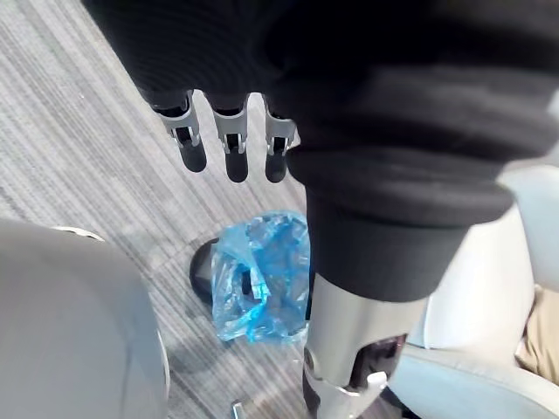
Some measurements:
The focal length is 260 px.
- camera range to the point at [82, 58]: 52.5 cm
- the point at [350, 260] vs the point at [8, 66] closest: the point at [350, 260]
- depth reading for the point at [383, 397]: 91.3 cm
- depth to the point at [217, 371]: 62.0 cm
- the point at [337, 222] camera depth: 6.6 cm
- the point at [481, 231] distance from viewpoint: 68.5 cm
- the point at [350, 260] / the point at [8, 66] distance: 70.5 cm
- Euclidean distance the point at [337, 222] to the point at [217, 371]: 68.2 cm
